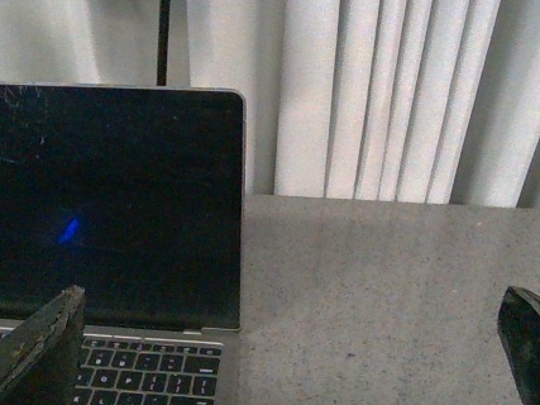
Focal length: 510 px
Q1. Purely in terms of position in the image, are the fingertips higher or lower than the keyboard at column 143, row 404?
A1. In the image, the fingertips appear higher than the keyboard at column 143, row 404.

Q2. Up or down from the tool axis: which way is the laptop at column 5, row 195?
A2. To aim directly at the laptop at column 5, row 195, the end effector must shift, in its own frame, down.

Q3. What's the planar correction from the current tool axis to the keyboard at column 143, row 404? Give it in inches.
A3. Go 3.2 inches to the left and 9.8 inches down.

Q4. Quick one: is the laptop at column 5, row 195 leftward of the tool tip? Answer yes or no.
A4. yes

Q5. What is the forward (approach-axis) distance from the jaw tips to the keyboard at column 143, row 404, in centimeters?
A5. The keyboard at column 143, row 404 is 16.2 centimeters ahead.

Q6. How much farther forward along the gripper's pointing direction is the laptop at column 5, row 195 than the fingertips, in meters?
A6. I'd say 0.242 meters.

